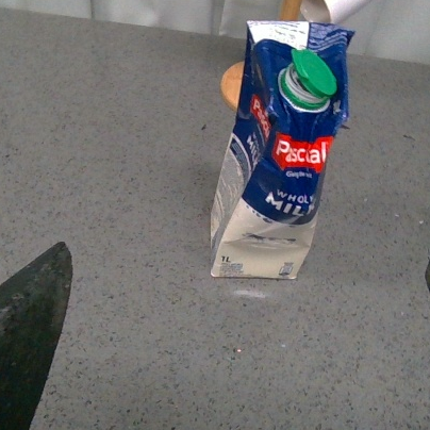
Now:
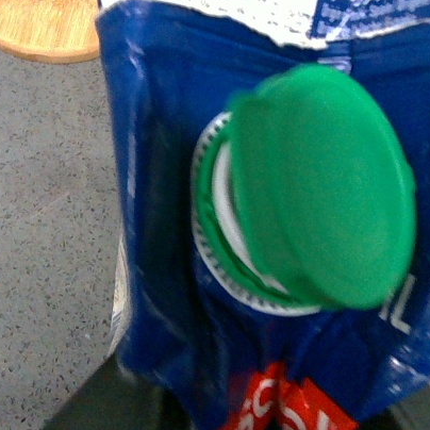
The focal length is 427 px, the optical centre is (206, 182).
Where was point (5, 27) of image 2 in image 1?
hidden
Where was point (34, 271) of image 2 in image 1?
hidden
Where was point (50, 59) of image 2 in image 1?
hidden
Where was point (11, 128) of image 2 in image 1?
hidden
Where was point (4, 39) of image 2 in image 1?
hidden
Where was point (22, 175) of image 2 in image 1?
hidden
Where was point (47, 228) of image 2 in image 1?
hidden
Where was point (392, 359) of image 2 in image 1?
on the gripper
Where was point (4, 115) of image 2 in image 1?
hidden
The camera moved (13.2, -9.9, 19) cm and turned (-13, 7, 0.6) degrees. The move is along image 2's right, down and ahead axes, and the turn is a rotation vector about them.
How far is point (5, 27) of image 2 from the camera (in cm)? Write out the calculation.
Same point in image 1: hidden, so can't triangulate
Estimated depth: about 29.5 cm
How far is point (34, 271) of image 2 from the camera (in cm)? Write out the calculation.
Same point in image 1: hidden, so can't triangulate
Estimated depth: about 22.5 cm
